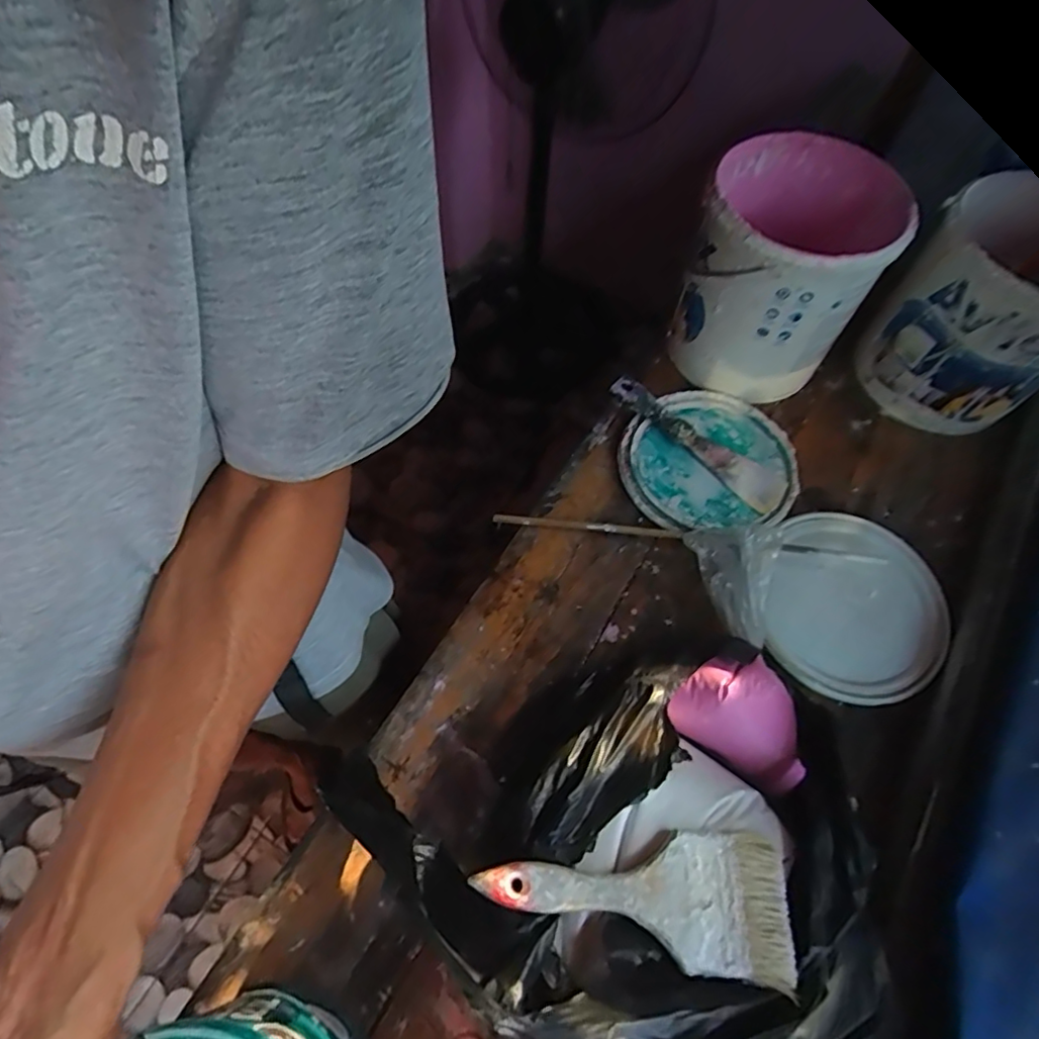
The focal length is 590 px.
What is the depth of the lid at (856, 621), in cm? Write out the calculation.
Edge pixels: (853, 515), (853, 705)
Physical size parallel to the image plane ≈ 17.6 cm
Size in the image = 705 - 515 = 190 px
Depth = focal length × physical size / size in the image = 590 × 17.6 / 190 = 54.7 cm
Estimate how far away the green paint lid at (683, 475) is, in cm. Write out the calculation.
Edge pixels: (617, 462), (797, 462)
Physical size parallel to the image plane ≈ 18.5 cm
Size in the image = 797 - 617 = 180 px
Depth = focal length × physical size / size in the image = 590 × 18.5 / 180 = 60.6 cm
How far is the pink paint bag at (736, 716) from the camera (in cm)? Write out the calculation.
Edge pixels: (677, 688), (804, 776)
Physical size parallel to the image plane ≈ 11.9 cm
Size in the image = √((804 - 677)² + (776 - 688)²) = 155 px
Depth = focal length × physical size / size in the image = 590 × 11.9 / 155 = 45.3 cm
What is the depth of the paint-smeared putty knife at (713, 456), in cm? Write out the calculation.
Edge pixels: (618, 379), (782, 501)
Physical size parallel to the image plane ≈ 21.2 cm
Size in the image = √((782 - 618)² + (501 - 379)²) = 204 px
Depth = focal length × physical size / size in the image = 590 × 21.2 / 204 = 61.3 cm
